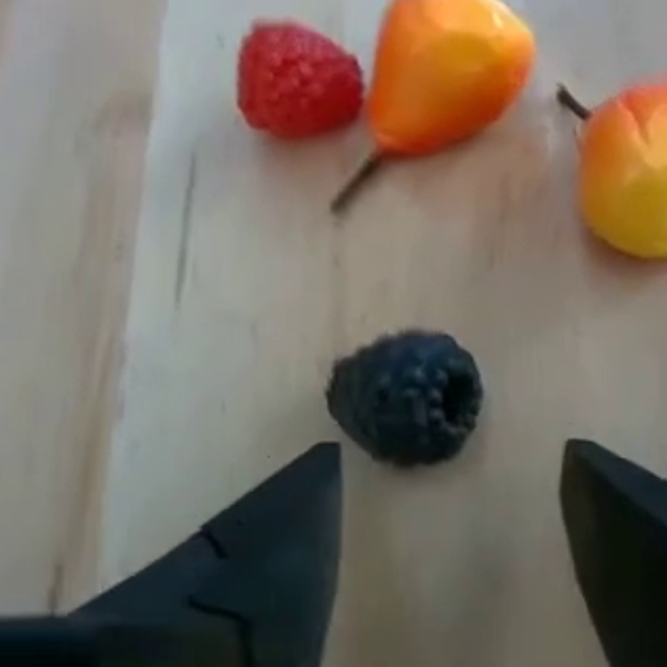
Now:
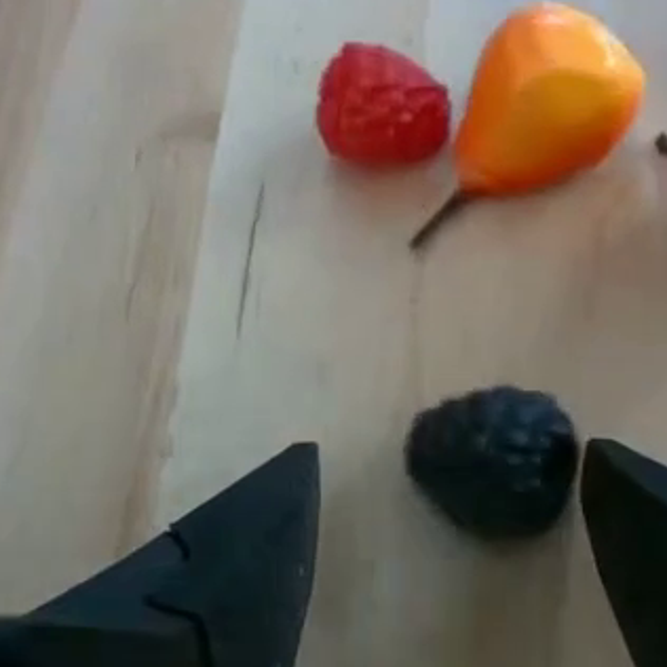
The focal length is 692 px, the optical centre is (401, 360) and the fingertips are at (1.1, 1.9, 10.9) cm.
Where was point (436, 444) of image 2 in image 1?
[349, 386]
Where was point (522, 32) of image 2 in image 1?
out of view
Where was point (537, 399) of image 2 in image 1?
[437, 339]
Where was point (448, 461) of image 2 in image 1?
[359, 400]
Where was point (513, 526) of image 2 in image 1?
[423, 455]
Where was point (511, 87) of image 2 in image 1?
[408, 53]
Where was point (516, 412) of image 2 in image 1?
[414, 351]
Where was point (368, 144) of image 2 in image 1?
[284, 117]
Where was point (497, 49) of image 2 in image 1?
[394, 17]
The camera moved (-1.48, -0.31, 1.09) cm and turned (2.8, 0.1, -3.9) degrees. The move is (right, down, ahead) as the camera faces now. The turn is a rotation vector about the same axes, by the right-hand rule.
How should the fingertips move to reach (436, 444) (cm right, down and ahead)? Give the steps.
Match in image 1: (349, 386)
Lens distortion: small
Corrected for the turn = (349, 386) rotated by (-2.8, -0.1, 3.9) degrees = (345, 416)
Disparity in x = 345 - 436 = -91 px
Pixels from centre = 345 - 401 = -56 px
Depth = (focal length × move right - pixels from centre × move ahead) / disparity = (692 × (-1.48) - (-56) × 1.09) / (-91) = (-1024.16 - (-61.04)) / (-91) = -963.12 / (-91) = 10.6 cm
Right of the camera = (x - centre x) × depth / focal length = (436 - 401) × 10.6 / 692 = 0.5 cm
Down from the camera = (y - centre y) × depth / focal length = (444 - 360) × 10.6 / 692 = 1.3 cm
Offset = (right, down, depth) - fingertips = (0.5, 1.3, 10.6) - (1.1, 1.9, 10.9) = (-0.6, -0.6, -0.3) cm
Would the fingertips close on that exact spot? yes
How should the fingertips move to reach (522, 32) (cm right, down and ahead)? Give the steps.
Match in image 1: out of view, so can't triangulate
Estimated depth ≈ 11.9 cm
Right of the camera = (x - centre x) × depth / focal length = (522 - 401) × 11.9 / 692 = 2.1 cm
Down from the camera = (y - centre y) × depth / focal length = (32 - 360) × 11.9 / 692 = -5.6 cm
Offset = (right, down, depth) - fingertips = (2.1, -5.6, 11.9) - (1.1, 1.9, 10.9) = (1.0, -7.5, 1.0) cm
Would the fingertips close on that exact spot? no
